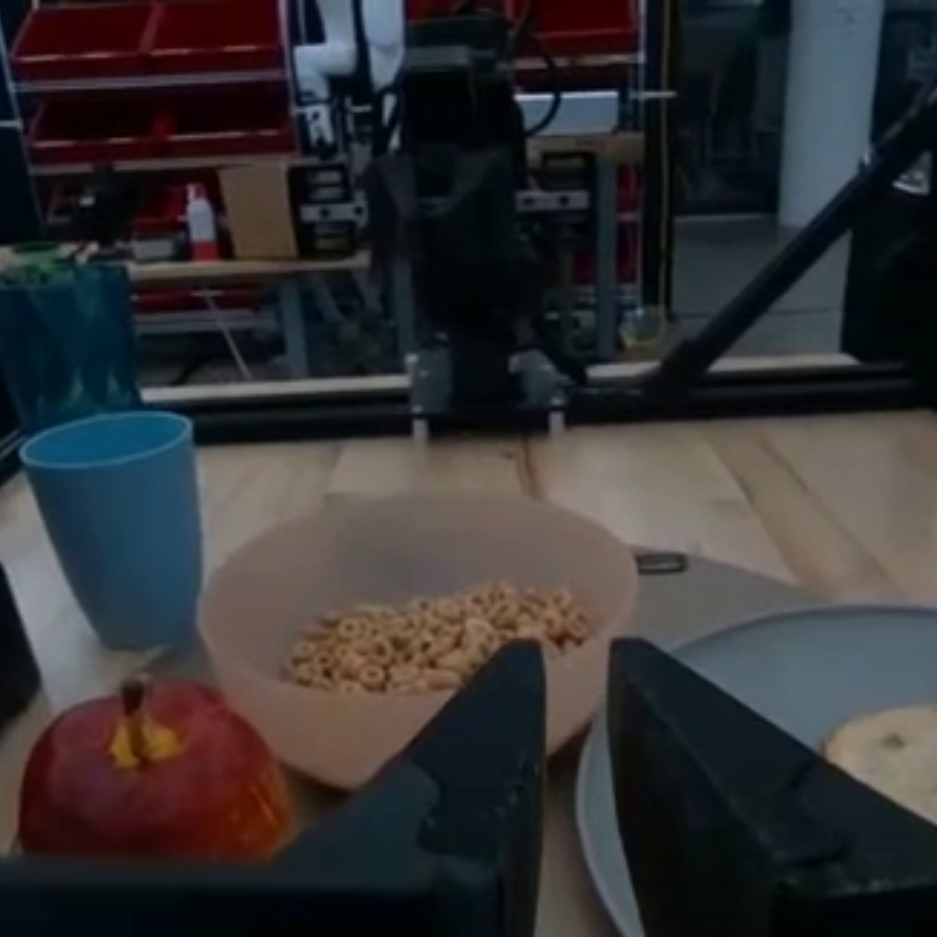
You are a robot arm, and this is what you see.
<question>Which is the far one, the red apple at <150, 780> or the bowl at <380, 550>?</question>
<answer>bowl</answer>
